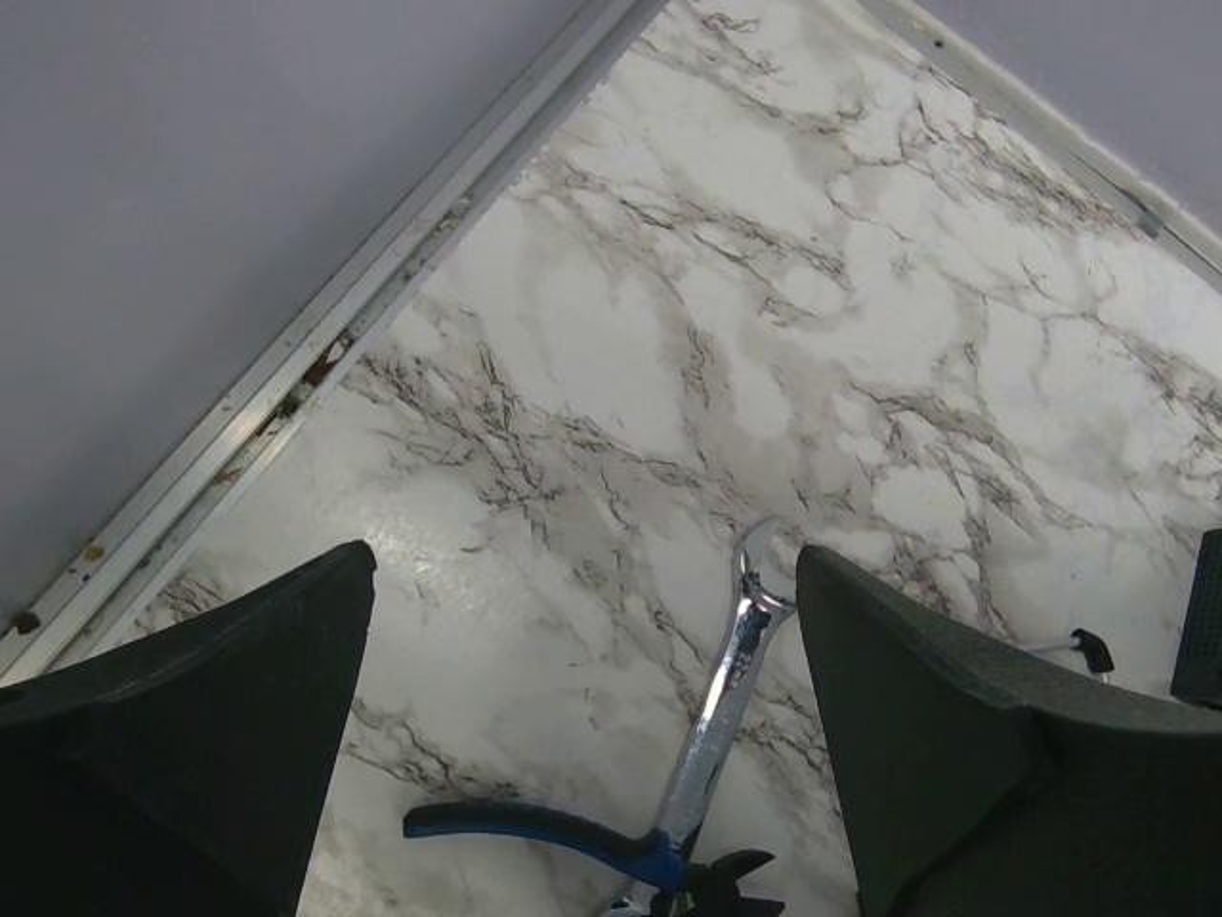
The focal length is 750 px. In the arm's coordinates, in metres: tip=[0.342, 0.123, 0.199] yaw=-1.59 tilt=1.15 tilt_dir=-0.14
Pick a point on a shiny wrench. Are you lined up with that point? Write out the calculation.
Shiny wrench: pixel (766, 593)
Spot straight below the gripper: (490, 618)
Offset right in the image ≈ 0.127 m
Offset up in the image ≈ 0.013 m
Image right, in the arm's axes = (cos(yaw), sin(yaw)) = (cos(-1.59), sin(-1.59)) = (-0.019, -1.000)
Image up, in the arm's axes = (-sin(yaw), cos(yaw)) = (1.000, -0.019)
Move = offset right × image right + offset up × image up = 0.127 × (-0.019, -1.000) + 0.013 × (1.000, -0.019) = (0.011, -0.127) m
Target = tip + move = (0.342, 0.123) + (0.011, -0.127) = (0.353, -0.004) m
Length of the move = √(0.011² + (-0.127)²) = 0.127 m
Lined up (within 0.02 m)? 0.127 ≥ 0.02, so no
